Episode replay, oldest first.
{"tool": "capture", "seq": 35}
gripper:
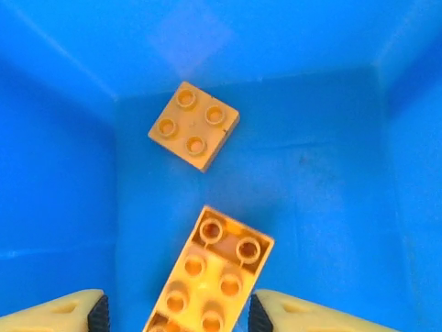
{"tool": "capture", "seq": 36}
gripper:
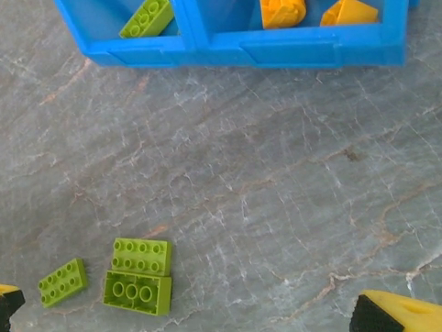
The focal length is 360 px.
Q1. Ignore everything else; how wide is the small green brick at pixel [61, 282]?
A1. 3.3 centimeters

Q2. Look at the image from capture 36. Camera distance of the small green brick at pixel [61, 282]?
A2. 39.2 centimeters

